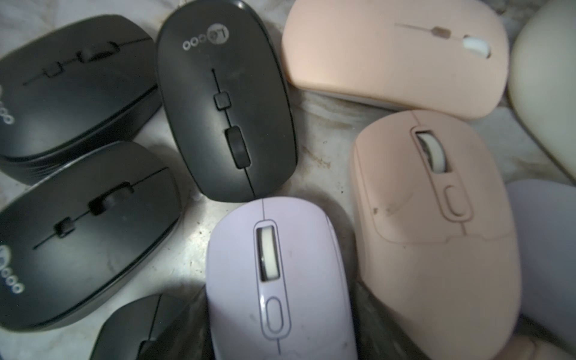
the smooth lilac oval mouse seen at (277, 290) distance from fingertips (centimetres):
2.5
